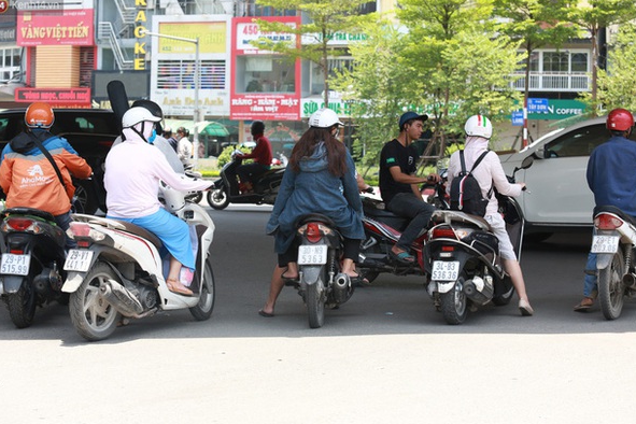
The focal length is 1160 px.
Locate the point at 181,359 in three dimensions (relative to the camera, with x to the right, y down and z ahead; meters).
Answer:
(-0.92, 1.00, 7.78)

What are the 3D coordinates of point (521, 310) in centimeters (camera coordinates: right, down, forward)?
(176, 85, 997)

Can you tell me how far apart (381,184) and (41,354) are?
13.1ft

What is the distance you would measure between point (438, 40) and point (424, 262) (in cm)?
3304

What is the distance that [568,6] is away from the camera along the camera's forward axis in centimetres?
3907

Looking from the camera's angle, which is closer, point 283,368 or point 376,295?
point 283,368

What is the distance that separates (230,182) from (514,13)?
1930cm

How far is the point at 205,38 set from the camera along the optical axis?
65.0 metres

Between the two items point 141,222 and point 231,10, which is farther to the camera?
point 231,10

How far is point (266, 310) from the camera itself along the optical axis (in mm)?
9985

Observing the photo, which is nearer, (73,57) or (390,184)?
(390,184)

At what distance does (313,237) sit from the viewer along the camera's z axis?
29.3 ft

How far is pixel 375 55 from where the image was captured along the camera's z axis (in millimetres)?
48281

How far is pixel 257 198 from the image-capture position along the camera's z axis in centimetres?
2338

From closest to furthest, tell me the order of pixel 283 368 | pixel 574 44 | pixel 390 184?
pixel 283 368 → pixel 390 184 → pixel 574 44

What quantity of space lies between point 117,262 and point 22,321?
106 centimetres

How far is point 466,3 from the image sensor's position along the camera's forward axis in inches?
1642

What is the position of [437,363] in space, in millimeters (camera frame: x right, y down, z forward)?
(785, 993, 7585)

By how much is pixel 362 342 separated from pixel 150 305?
5.47 feet

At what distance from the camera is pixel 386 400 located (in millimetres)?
6349

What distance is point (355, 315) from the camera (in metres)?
10.1

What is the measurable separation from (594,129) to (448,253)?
6887 mm

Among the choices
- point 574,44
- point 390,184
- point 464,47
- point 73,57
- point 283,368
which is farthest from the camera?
point 73,57
